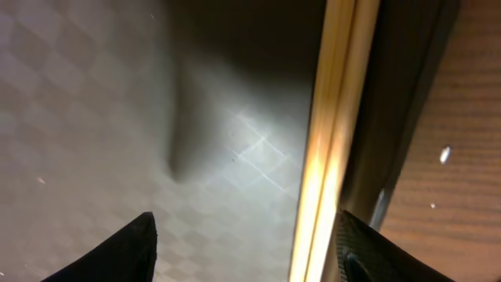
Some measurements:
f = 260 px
1. How far to the side of the end effector does the chopsticks at 333,141 lie?
3.0 cm right
2. Forward gap along the gripper's axis between gripper tips and the chopsticks at 333,141?
1.0 cm
3. Would the jaws have to travel up or down in the wrist-cam image to be aimed directly at the chopsticks at 333,141?
Up
